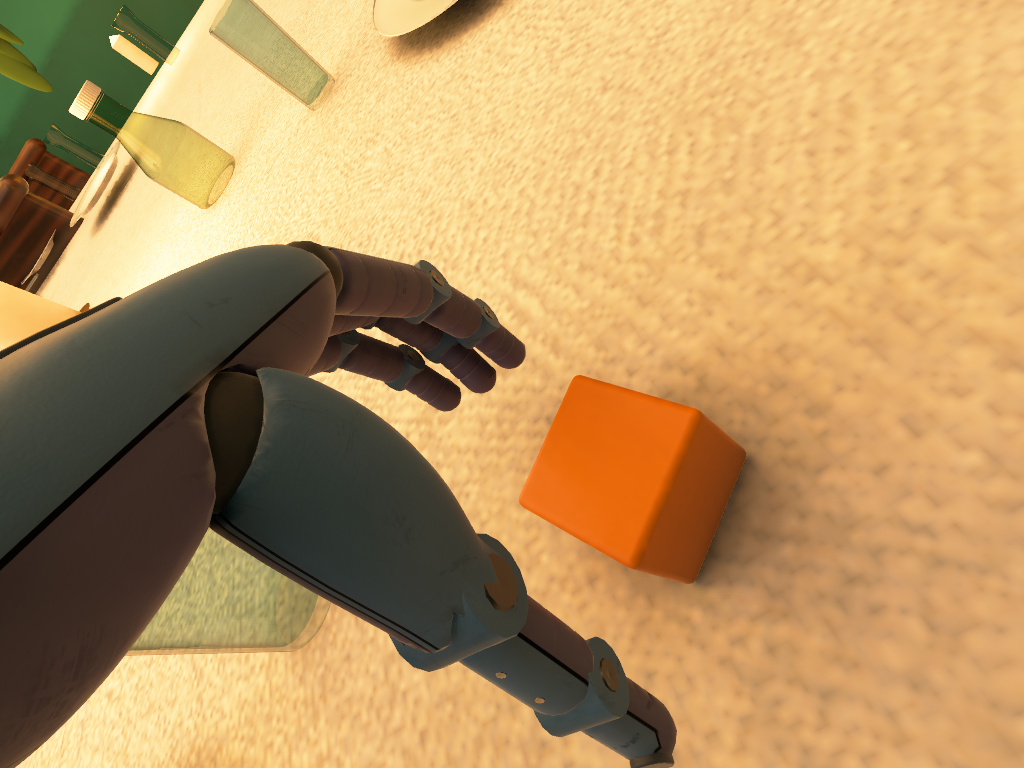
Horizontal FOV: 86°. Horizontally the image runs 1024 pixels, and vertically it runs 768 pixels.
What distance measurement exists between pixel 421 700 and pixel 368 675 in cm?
3.9

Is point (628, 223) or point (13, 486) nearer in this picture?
point (13, 486)

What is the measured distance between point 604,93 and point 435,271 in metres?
0.20

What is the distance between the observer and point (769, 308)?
0.20 metres

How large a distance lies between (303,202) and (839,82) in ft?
1.59

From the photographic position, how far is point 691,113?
0.26 m

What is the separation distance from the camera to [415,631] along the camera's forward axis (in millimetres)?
97

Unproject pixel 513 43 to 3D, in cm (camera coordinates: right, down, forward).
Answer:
(0.1, -25.0, 40.1)

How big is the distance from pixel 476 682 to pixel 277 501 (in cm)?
17.7

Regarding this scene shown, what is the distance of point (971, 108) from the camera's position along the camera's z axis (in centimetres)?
18.4

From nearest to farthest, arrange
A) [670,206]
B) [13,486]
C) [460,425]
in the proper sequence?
[13,486] < [670,206] < [460,425]

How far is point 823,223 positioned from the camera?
20.1 cm

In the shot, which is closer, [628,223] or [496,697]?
[496,697]

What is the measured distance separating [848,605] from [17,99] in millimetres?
3757

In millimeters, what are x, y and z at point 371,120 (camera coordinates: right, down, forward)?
(-134, -252, 522)

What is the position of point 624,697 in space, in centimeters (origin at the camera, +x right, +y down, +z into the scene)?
(2.5, 7.1, 12.4)

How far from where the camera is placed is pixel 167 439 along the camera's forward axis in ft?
0.23

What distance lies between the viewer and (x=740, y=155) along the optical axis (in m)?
0.24

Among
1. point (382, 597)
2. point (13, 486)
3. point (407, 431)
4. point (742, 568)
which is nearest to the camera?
point (13, 486)

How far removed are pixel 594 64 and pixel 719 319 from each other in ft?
0.67

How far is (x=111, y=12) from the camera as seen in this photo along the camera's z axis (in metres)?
2.47

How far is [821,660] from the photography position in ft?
0.51

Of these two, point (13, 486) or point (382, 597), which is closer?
point (13, 486)
